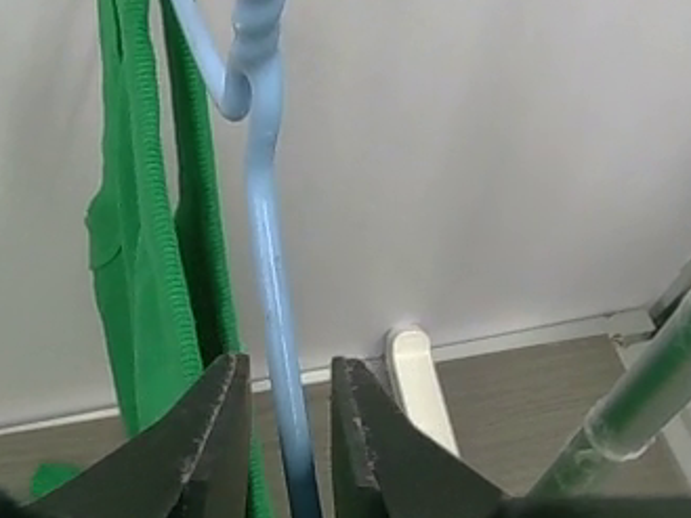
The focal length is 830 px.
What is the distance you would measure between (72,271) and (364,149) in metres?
0.17

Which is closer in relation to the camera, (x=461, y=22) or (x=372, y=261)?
(x=461, y=22)

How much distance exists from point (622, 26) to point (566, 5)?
40mm

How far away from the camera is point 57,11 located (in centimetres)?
31.9

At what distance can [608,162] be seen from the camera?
513 millimetres

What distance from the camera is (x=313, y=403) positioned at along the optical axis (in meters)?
0.60

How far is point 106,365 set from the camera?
1.772 feet

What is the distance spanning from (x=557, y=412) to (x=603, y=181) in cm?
18.8

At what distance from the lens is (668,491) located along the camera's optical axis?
59.9cm

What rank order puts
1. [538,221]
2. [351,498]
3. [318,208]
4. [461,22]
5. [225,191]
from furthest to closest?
1. [538,221]
2. [318,208]
3. [225,191]
4. [461,22]
5. [351,498]

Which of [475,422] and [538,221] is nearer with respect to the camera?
[538,221]

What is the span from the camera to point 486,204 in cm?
51.2

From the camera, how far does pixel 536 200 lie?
523 millimetres

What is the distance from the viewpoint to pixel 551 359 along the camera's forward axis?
0.65m

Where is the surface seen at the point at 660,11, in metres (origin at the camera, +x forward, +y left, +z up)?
(0.417, -0.156, 0.123)

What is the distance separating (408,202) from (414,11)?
0.454ft

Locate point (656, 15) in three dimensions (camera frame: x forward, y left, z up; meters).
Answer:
(0.419, -0.154, 0.121)

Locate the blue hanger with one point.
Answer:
(267, 196)
